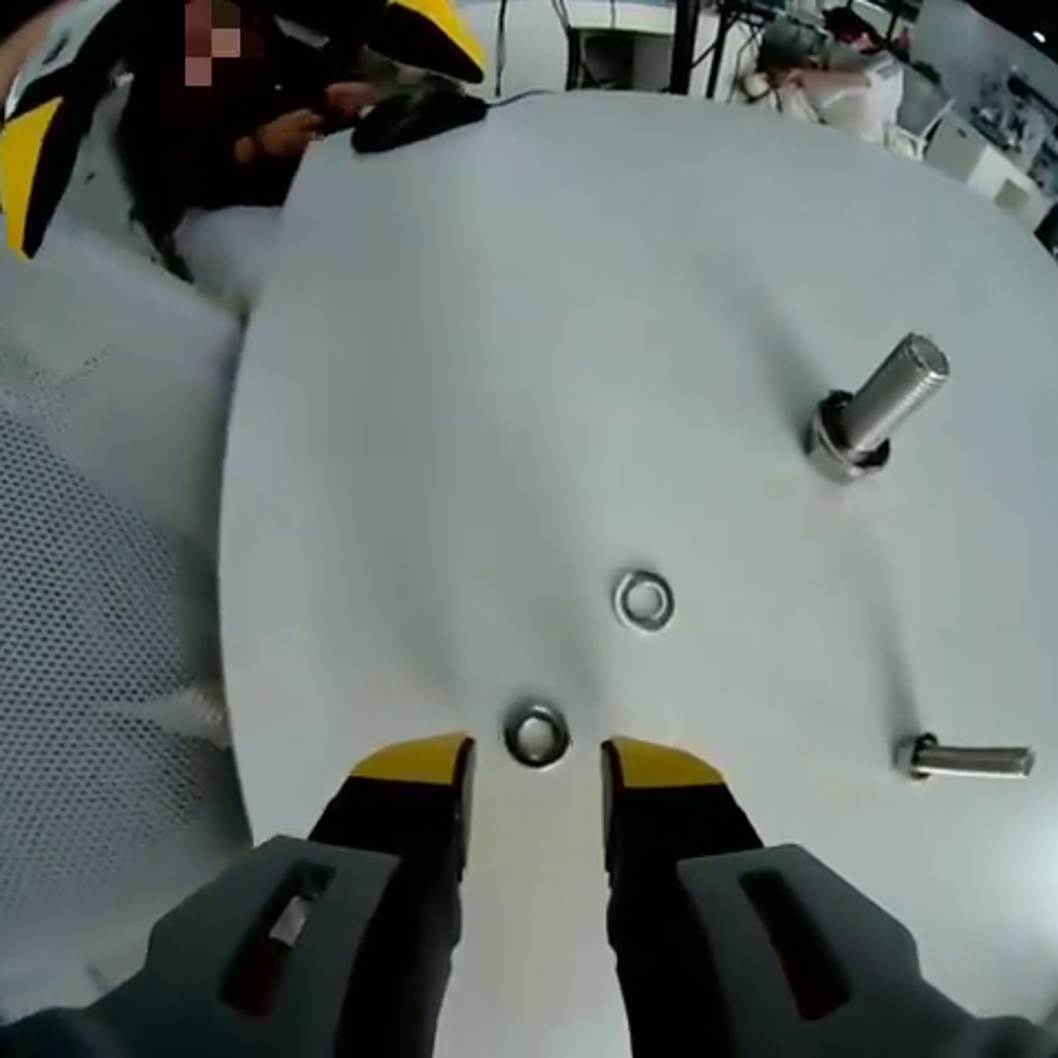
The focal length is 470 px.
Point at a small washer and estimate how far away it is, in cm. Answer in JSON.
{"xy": [644, 605], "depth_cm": 14.0}
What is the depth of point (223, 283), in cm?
57.9
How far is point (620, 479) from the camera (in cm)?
15.4
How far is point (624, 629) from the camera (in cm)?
13.8
